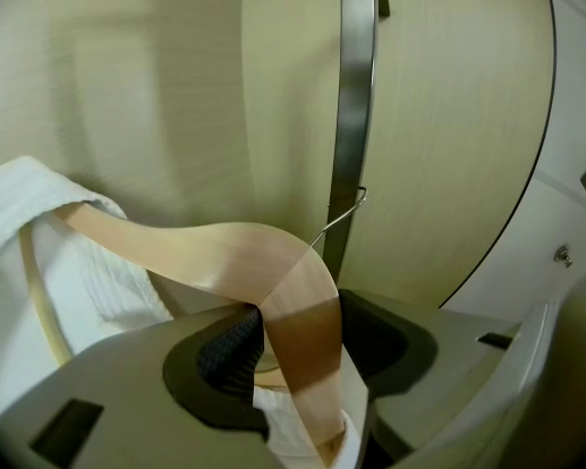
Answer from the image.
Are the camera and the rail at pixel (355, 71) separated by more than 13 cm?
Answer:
No
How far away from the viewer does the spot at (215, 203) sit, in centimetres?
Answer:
It's roughly 33.7 cm from the lens.
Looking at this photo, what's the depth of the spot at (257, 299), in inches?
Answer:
Roughly 3.4 in.
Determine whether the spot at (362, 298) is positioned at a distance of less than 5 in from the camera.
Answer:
Yes
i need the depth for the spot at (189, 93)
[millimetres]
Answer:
The camera is 195 mm from the spot at (189, 93).
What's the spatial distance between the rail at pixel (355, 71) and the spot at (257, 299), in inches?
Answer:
About 4.9 in, straight-line.
